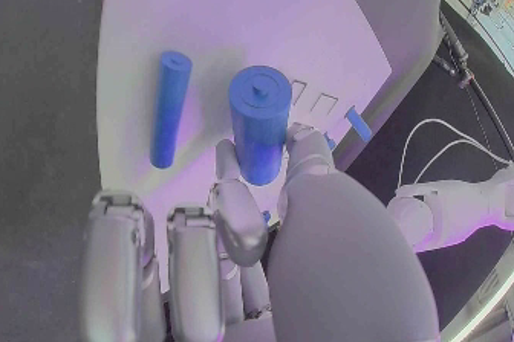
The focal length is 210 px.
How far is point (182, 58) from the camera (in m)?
0.077
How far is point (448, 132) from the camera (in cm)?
56.2
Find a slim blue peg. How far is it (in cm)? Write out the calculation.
Position in the image: (169, 107)
Edge pixels: (164, 169), (176, 52)
Size in pixels = sqrt((176 - 164)^2 + (169 - 52)^2) = 118 px
True size ≈ 5.0 cm
Depth = focal length * true size / size in pixels = 210 * 5.0 / 118 = 8.9 cm
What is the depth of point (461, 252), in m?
0.798
